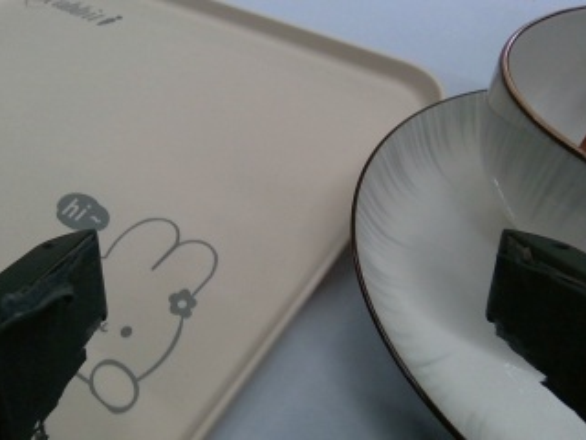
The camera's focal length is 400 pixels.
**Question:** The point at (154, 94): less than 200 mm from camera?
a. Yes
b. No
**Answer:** b.

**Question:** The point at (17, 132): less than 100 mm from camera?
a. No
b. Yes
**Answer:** a.

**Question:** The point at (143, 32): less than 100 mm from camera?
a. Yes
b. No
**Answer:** b.

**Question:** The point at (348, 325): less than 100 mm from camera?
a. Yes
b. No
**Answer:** b.

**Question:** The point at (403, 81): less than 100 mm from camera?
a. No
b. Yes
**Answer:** a.

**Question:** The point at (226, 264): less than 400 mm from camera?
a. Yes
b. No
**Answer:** a.

